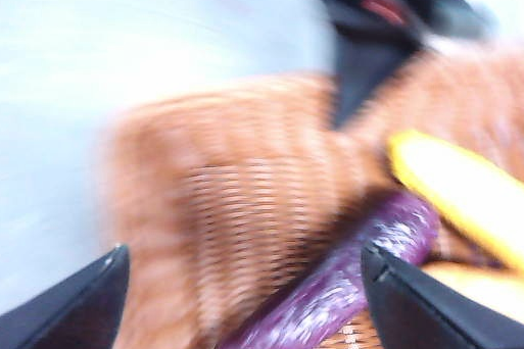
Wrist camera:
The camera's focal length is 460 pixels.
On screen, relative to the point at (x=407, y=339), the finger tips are higher.
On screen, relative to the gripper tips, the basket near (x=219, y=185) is higher.
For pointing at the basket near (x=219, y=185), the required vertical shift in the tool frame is down.
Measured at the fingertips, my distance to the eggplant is 121 mm.
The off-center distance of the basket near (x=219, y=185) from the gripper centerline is 16 mm left.
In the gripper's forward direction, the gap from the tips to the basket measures 146 mm.
